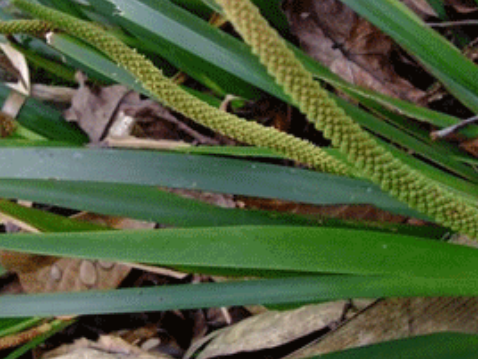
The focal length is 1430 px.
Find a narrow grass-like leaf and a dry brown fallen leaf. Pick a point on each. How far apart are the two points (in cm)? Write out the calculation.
Narrow grass-like leaf: at (359, 259), depth ~ 41.1 cm
Dry brown fallen leaf: at (266, 331), depth ~ 52.6 cm
Gap across the image ~ 4.3 cm
Depth gap = 52.6 - 41.1 = 11.5 cm
Distance = sqrt(gap across the image**2 + depth gap**2) = sqrt(4.3**2 + 11.5**2) = 12.3 cm
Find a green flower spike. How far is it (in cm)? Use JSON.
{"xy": [147, 81], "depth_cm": 45.8}
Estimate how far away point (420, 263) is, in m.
0.409
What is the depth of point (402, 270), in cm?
41.0
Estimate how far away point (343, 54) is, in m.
0.583
